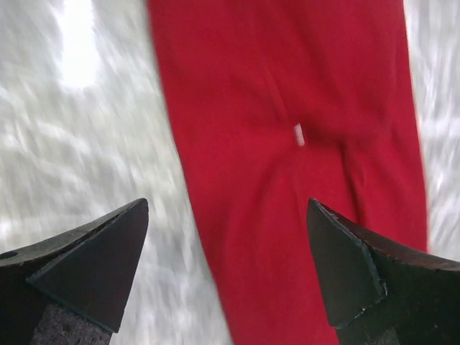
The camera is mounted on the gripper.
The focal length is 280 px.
Input: Is the arm lined up on the red cloth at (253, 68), give or take 0.033 metres? Answer in JSON.
Output: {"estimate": true}
Input: Suppose you drive the end effector forward by 0.3 metres. Would you still come up short of the red cloth? Answer in JSON.
Output: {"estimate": false}
